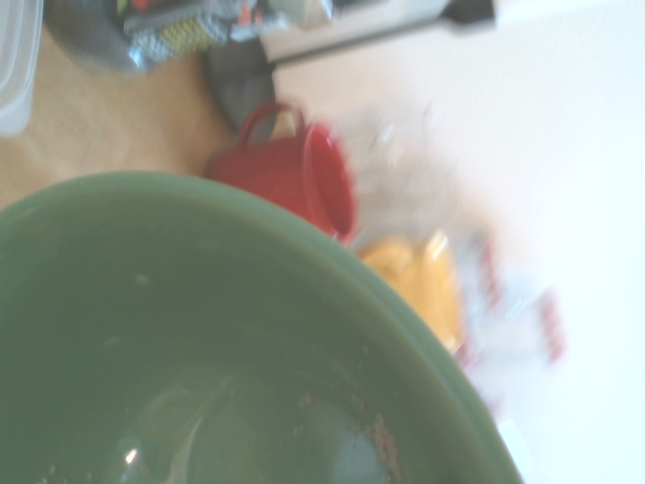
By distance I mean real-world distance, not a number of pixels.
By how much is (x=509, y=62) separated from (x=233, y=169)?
34.1 centimetres

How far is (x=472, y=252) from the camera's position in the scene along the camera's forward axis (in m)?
0.670

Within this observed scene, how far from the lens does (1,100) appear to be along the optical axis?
0.804ft

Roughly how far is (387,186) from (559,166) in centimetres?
17.4

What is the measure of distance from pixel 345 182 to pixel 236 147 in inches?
3.26

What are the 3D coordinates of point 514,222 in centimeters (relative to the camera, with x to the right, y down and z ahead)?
(20.2, -1.5, 65.0)

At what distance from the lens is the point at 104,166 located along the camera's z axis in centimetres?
31.0

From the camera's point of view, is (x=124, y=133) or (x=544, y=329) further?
(x=544, y=329)

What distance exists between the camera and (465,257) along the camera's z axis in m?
0.673

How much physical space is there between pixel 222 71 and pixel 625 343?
0.512m

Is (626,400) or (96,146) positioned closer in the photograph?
(96,146)

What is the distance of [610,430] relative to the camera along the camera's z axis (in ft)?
2.271

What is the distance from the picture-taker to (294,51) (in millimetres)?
541

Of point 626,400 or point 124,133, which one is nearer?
point 124,133

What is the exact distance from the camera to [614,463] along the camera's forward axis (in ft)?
2.302

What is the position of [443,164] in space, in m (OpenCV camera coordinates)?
(0.125, -0.075, 0.638)

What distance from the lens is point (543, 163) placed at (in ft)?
2.056

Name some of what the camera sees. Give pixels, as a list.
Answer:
- green bowl [203,353]
